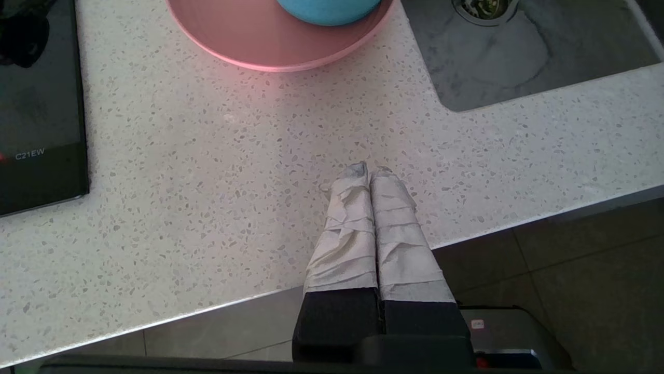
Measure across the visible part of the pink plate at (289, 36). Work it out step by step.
Real span ~ 14.8 cm
Edge pixels: (187, 36), (373, 36)
Span in pixels = 373 - 187 = 186 px
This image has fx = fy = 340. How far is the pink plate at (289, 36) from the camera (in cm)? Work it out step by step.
Distance = focal length * real span / span in pixels = 340 * 14.8 / 186 = 27.1 cm
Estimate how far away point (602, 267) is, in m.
1.141
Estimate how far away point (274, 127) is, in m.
0.277
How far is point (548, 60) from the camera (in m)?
0.287
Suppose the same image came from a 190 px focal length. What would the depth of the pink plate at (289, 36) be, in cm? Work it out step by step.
Distance = focal length * real span / span in pixels = 190 * 14.8 / 186 = 15.1 cm
